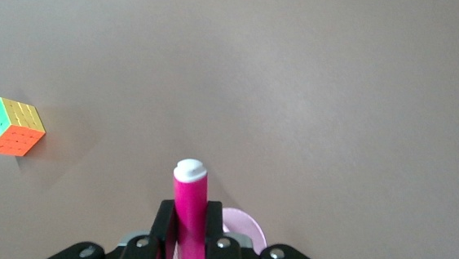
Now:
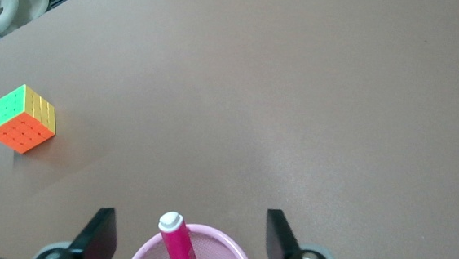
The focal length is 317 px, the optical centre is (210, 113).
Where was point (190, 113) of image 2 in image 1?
[158, 91]
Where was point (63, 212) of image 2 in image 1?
[78, 198]
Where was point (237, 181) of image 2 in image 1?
[212, 145]
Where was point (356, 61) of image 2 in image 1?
[293, 13]
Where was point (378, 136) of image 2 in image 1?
[317, 85]
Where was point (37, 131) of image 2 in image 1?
[28, 136]
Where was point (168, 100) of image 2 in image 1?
[135, 80]
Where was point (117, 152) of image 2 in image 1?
[106, 138]
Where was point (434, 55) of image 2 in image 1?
out of view
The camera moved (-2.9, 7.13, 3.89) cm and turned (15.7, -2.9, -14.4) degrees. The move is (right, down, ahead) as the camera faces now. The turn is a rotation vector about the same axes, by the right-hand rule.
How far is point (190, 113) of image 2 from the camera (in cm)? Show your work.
Match in image 1: (158, 91)
Lens distortion: small
Without the rotation = (158, 91) rotated by (-15.7, 2.9, 14.4) degrees = (170, 167)
Shift in y = 167 - 113 = 54 px
Pixels from centre = 167 - 113 = 54 px
Depth = (focal length · move down - pixels from centre · move ahead) / shift = (317 · 7.13 - 54 · 3.89) / 54 = (2260.21 - 210.06) / 54 = 2050.15 / 54 = 38.0 cm
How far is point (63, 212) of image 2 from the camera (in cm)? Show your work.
Match in image 1: (78, 198)
Lens distortion: small
Without the rotation = (78, 198) rotated by (-15.7, 2.9, 14.4) degrees = (54, 258)
Shift in y = 258 - 212 = 46 px
Pixels from centre = 258 - 113 = 145 px
Depth = (focal length · move down - pixels from centre · move ahead) / shift = (317 · 7.13 - 145 · 3.89) / 46 = (2260.21 - 564.05) / 46 = 1696.16 / 46 = 36.9 cm
